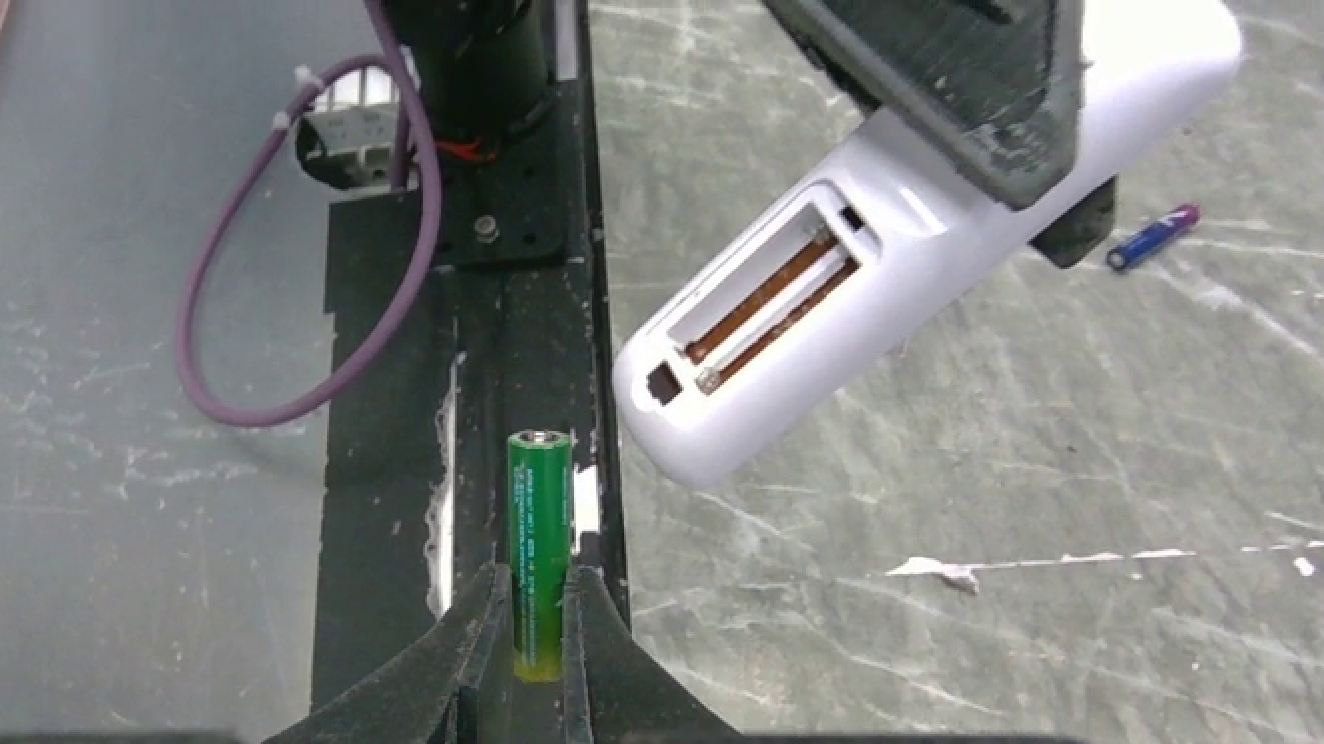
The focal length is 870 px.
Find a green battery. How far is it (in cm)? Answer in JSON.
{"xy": [541, 449], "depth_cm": 13.7}
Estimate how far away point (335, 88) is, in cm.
45.6
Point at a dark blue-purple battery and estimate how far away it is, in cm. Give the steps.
Pixel: (1169, 228)
Edge pixels: (1109, 266), (1199, 208)
Apparent size = sqrt((1199 - 1109)**2 + (266 - 208)**2) = 107 px
Physical size ~ 4.8 cm
Distance = focal length * physical size / apparent size = 870 * 4.8 / 107 = 39.0 cm
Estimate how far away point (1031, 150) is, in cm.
15.3
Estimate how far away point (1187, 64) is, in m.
0.155
